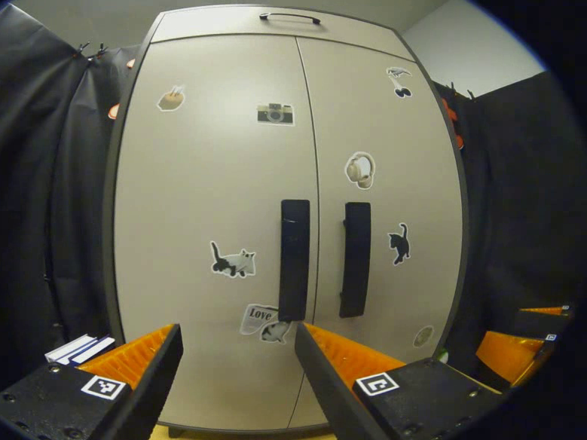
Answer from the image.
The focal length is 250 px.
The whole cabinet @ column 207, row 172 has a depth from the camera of 24.2cm.
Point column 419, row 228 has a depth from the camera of 28.8cm.
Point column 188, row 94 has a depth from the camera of 24.0cm.
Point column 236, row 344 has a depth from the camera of 24.4cm.
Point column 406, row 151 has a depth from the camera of 29.0cm.
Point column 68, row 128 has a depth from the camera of 43.0cm.
